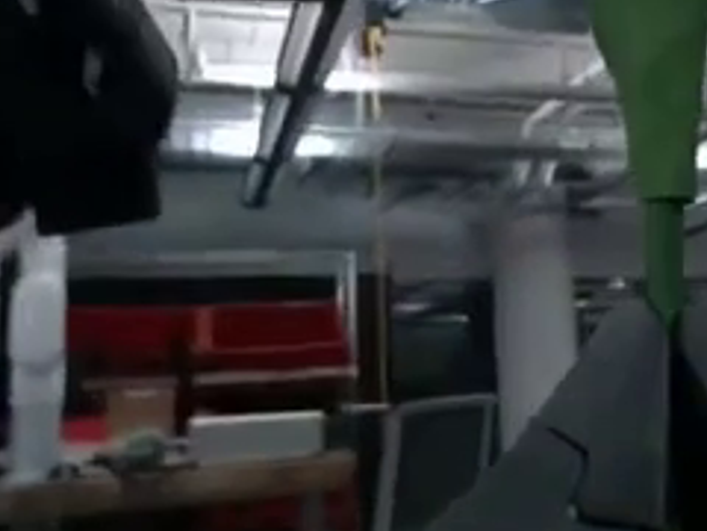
Now determine: the point at column 528, row 148 or the point at column 543, row 25, which is farther from the camera?
1. the point at column 528, row 148 2. the point at column 543, row 25
1
Now determine: the point at column 334, row 334 or the point at column 413, row 328, which is farther from the camera?
1. the point at column 334, row 334 2. the point at column 413, row 328
2
Now determine: the point at column 343, row 334 or the point at column 499, row 308, which is farther from the camera?
1. the point at column 343, row 334 2. the point at column 499, row 308
2
The point at column 248, row 308 closer than 7 m to the lens?
1. No 2. Yes
2
